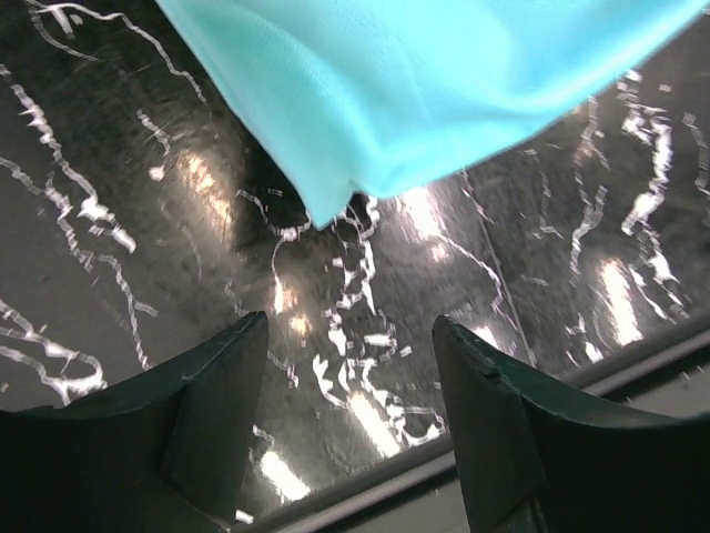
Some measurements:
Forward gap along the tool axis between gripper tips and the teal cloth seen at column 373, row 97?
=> Around 5.8cm forward.
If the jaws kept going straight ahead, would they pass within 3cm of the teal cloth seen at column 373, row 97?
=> no
